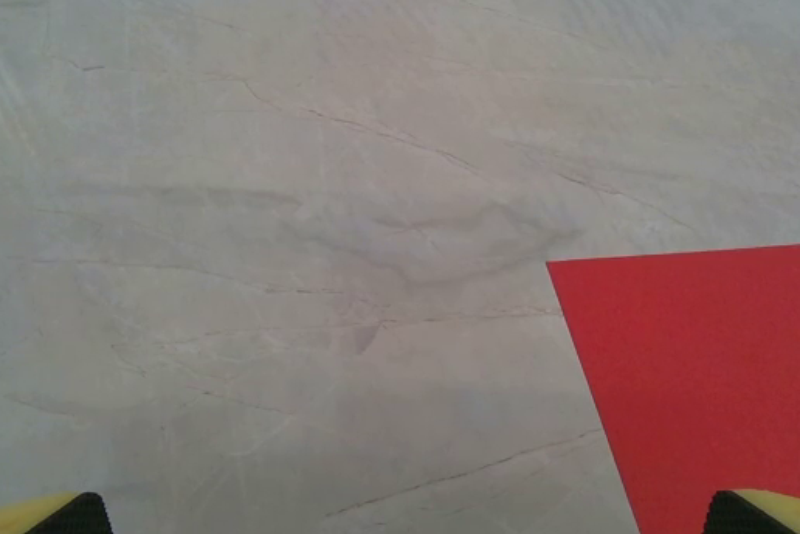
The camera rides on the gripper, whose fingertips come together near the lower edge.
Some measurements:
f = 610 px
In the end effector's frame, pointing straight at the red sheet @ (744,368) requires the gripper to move down.
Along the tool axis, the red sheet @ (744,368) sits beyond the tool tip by 0.083 m.
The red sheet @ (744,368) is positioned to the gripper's right.
